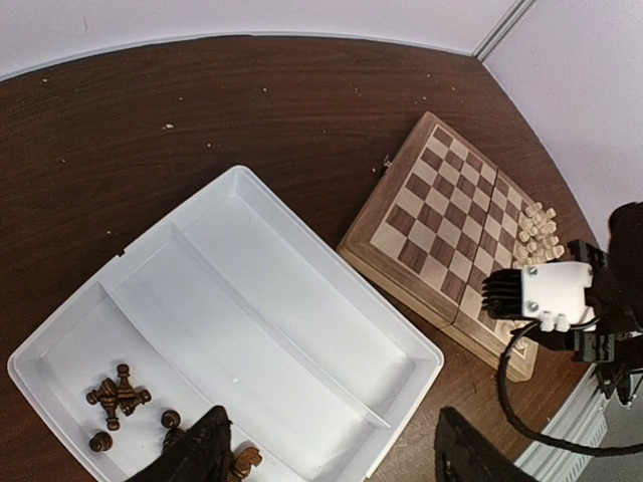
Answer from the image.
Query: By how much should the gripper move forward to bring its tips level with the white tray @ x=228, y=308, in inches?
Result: 6.9in
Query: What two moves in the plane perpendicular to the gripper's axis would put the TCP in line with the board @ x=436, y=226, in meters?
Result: right: 0.119m, down: 0.044m
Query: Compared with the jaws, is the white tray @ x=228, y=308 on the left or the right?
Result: left
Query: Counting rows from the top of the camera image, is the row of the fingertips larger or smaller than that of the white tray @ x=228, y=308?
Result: larger
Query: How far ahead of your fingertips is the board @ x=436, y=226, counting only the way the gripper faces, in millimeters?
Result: 295mm
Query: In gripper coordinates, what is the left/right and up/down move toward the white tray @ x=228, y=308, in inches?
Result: left: 3.6in, down: 3.0in
